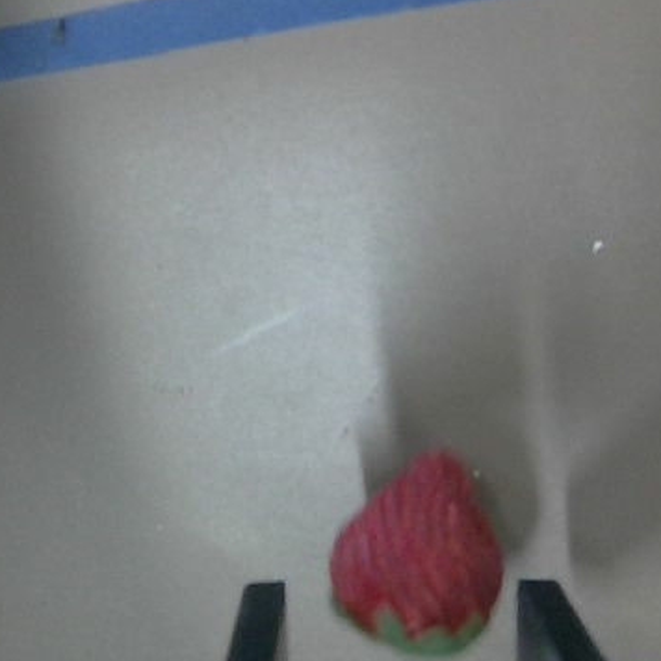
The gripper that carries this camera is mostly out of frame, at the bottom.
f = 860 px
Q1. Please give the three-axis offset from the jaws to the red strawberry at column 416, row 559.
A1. 0 centimetres to the right, then 2 centimetres up, then 1 centimetre back.

